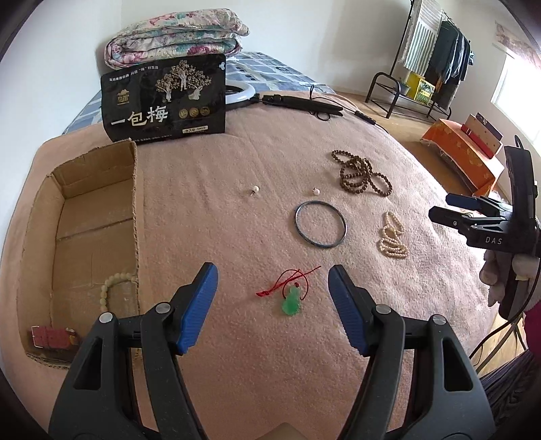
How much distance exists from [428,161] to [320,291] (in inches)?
60.76

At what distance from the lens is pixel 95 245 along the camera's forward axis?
0.185m

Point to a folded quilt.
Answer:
[176,37]

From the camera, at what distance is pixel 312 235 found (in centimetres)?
24.8

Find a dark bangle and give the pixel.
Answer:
(320,224)

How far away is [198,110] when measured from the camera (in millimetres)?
318

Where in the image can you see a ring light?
[239,92]

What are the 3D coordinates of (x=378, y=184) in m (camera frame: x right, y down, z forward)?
(0.189, -0.050, 0.331)

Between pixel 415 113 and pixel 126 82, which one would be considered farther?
pixel 415 113

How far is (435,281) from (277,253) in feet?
0.793

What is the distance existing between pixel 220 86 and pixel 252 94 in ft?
0.572

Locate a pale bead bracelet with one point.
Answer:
[112,287]

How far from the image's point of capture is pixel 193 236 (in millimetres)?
225

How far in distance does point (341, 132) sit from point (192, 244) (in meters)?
0.398

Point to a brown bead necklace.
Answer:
[363, 172]

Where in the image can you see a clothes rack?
(436, 57)

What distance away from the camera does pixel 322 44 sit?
1335mm

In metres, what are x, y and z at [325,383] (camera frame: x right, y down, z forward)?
(0.051, 0.160, 0.143)

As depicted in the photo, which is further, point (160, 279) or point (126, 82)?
point (126, 82)

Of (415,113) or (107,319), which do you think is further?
(415,113)

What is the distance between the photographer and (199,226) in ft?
0.765

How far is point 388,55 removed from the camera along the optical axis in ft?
4.906

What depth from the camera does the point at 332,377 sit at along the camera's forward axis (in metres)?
0.147
